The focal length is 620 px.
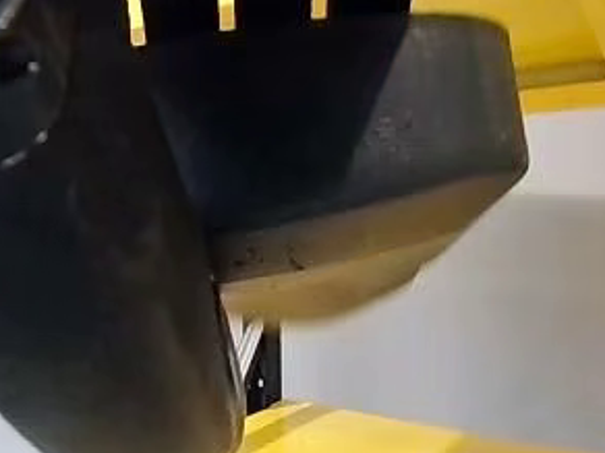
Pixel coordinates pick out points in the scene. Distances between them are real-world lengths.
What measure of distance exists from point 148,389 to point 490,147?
2.54 inches

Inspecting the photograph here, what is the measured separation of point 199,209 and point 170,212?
0.59 inches

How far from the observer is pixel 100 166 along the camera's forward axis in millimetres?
67

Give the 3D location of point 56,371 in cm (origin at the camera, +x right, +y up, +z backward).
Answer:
(-3.4, -2.0, -8.4)

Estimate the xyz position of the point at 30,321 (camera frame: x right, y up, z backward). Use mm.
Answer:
(-34, -12, -76)

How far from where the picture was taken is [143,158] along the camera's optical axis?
2.87 inches

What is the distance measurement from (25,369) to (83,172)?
0.108 feet

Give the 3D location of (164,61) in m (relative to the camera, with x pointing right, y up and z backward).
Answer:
(-0.022, 0.027, -0.097)

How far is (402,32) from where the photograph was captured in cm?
10.0

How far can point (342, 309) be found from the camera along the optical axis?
127 millimetres

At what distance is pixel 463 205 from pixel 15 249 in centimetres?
6.9

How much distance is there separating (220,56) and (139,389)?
53 mm

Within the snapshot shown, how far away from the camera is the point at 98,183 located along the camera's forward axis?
0.068 m

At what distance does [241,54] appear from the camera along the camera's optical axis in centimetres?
9.9

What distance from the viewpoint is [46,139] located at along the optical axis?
0.201 ft

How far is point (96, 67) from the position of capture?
6.5cm

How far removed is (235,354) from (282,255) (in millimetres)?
22

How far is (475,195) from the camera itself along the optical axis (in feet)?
0.343
